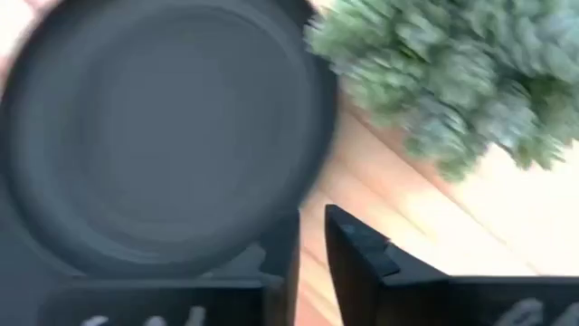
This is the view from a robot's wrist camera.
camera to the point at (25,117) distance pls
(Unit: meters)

Along the camera's viewing axis, the point at (25,117) is 0.221 m out.

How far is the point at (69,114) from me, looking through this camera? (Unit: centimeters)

The z-distance from the camera to the point at (69,114) is 23.1 cm.

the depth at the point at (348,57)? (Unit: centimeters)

The point at (348,57) has a depth from the camera of 12.6 cm.

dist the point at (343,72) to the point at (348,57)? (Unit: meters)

Taking depth into account, the point at (343,72) and the point at (348,57) are 0.007 m apart.

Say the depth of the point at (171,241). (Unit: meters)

In camera coordinates, the point at (171,241) has a depth of 0.211 m.

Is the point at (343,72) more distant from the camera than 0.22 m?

no

